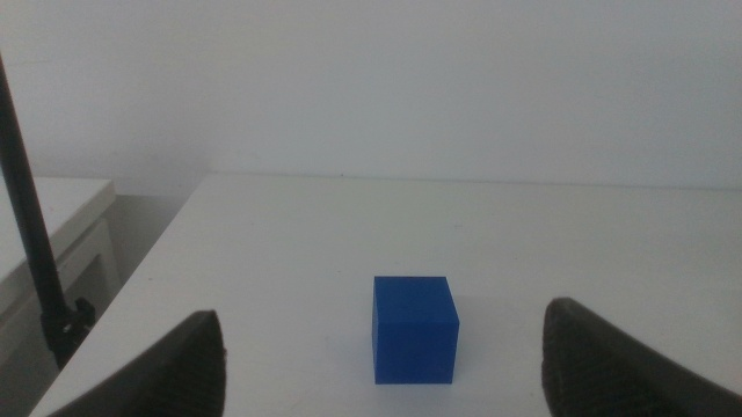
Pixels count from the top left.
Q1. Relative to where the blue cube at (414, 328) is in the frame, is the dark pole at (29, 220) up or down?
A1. up

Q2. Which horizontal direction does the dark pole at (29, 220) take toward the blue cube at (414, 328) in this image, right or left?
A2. right

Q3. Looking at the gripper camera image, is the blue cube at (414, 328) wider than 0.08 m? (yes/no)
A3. no

